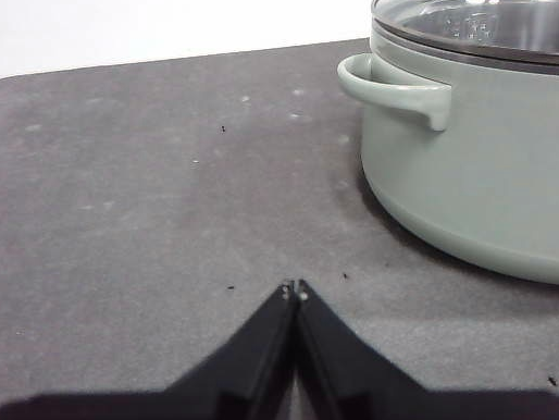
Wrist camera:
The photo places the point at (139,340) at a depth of 282 millimeters.
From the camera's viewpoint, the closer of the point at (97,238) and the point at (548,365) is the point at (548,365).
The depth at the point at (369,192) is 394 millimeters.
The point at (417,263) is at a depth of 314 millimeters.
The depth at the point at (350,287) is 303 millimeters.
